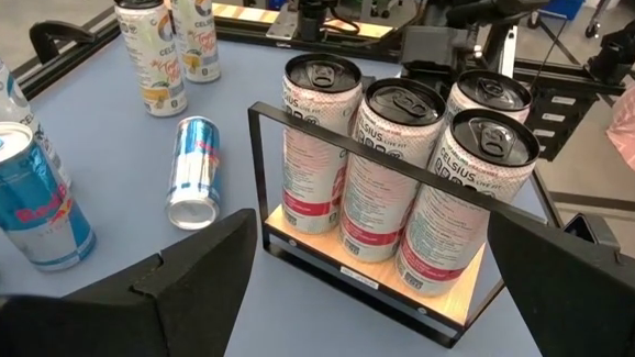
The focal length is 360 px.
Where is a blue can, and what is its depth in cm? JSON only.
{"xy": [195, 186], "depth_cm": 35.5}
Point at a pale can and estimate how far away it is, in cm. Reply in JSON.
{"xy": [401, 108], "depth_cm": 22.7}
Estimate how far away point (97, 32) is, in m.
0.638
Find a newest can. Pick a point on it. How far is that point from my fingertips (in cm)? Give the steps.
Where the fingertips would meet: at (373, 225), depth ≈ 11.0 cm
Newest can: at (141, 9), depth ≈ 40.4 cm
Ahead = object depth − fingertip depth = 40.4 − 11.0 = 29.4 cm
Right of the fingertips ≈ -23.9 cm
Down from the fingertips ≈ -19.6 cm
Distance = √(ahead² + right² + down²) = √(29.4² + (-23.9)² + (-19.6)²) = 42.7 cm
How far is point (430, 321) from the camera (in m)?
0.322
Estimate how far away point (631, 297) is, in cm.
6.0
